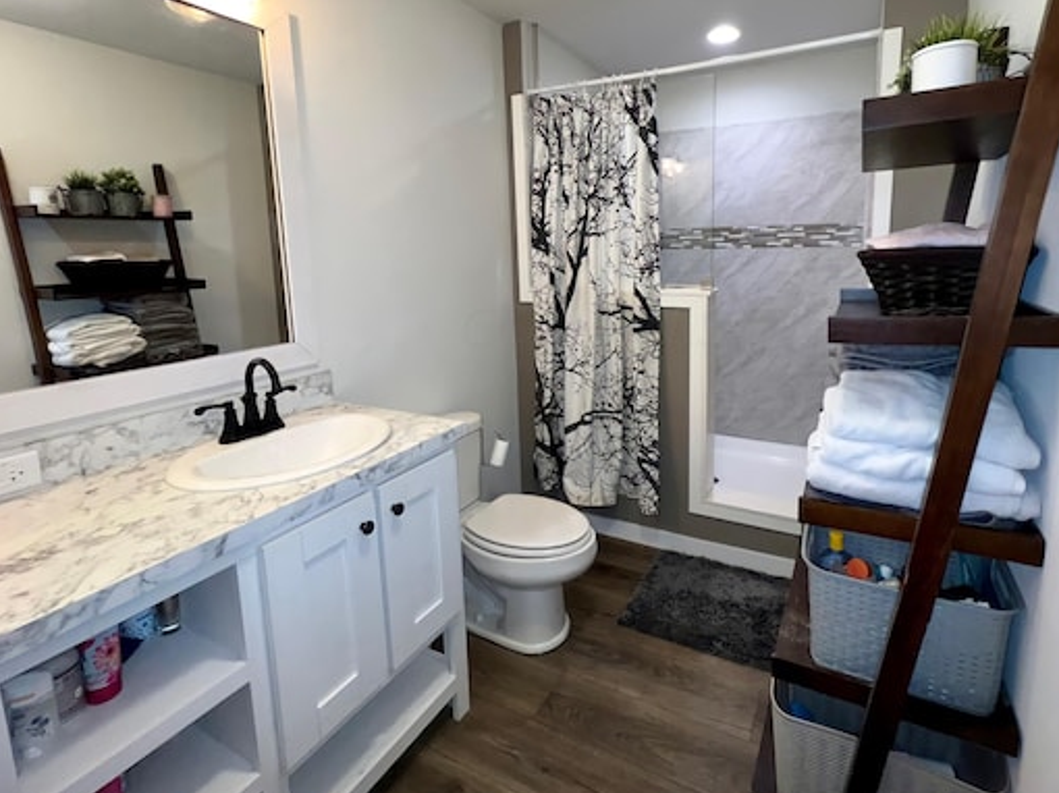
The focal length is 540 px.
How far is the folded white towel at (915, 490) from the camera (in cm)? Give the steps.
Endpoints: (805, 471), (1039, 514)
Real size ≈ 38.6 cm
Apparent size = √((1039 − 805)² + (514 − 471)²) = 238 px
Depth = focal length × real size / apparent size = 540 × 38.6 / 238 = 87.6 cm
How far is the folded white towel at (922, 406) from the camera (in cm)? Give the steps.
Endpoints: (821, 408), (1039, 448)
Real size ≈ 36.5 cm
Apparent size = √((1039 − 821)² + (448 − 408)²) = 222 px
Depth = focal length × real size / apparent size = 540 × 36.5 / 222 = 88.8 cm
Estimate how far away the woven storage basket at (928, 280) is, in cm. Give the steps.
Endpoints: (857, 255), (984, 252)
Real size ≈ 20.4 cm
Apparent size = √((984 − 857)² + (255 − 252)²) = 127 px
Depth = focal length × real size / apparent size = 540 × 20.4 / 127 = 86.7 cm
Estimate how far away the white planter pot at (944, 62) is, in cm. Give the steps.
Endpoints: (910, 70), (978, 59)
Real size ≈ 11.1 cm
Apparent size = √((978 − 910)² + (70 − 59)²) = 69 px
Depth = focal length × real size / apparent size = 540 × 11.1 / 69 = 86.9 cm
